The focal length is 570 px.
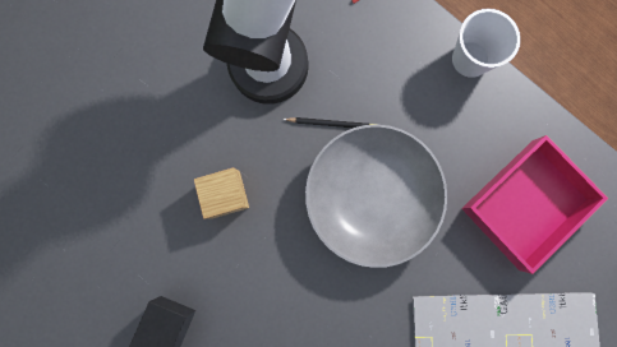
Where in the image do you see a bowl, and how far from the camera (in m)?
(376, 195), 0.726 m

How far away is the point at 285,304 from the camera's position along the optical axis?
724mm

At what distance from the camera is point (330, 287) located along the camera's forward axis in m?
0.724

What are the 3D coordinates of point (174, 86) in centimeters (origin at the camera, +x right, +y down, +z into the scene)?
(-17.6, -11.7, 75.1)

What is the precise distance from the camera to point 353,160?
72.7cm

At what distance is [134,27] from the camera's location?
2.492ft

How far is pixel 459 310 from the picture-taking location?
2.320 ft

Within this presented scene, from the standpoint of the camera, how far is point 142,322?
2.230 feet

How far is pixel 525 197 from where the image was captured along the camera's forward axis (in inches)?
28.37

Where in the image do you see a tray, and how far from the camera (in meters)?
(534,204), 0.719 meters

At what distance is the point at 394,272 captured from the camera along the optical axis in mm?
722
